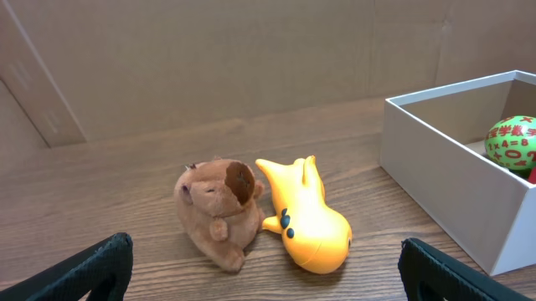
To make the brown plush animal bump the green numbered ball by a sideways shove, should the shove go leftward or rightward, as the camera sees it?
rightward
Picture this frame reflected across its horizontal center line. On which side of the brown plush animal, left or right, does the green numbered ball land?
right
